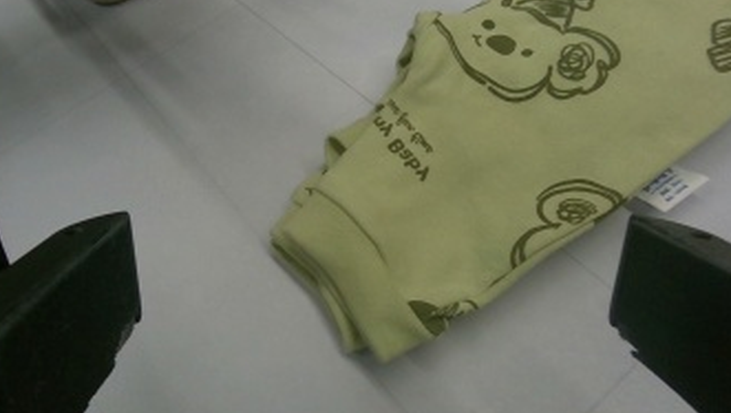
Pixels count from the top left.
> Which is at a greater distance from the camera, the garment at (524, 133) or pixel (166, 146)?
Pixel (166, 146)
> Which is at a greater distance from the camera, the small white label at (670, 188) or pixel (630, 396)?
The small white label at (670, 188)
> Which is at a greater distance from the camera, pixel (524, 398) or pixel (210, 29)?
Pixel (210, 29)
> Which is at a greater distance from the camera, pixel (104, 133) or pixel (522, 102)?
Pixel (104, 133)
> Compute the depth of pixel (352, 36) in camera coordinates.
Approx. 29.1 cm
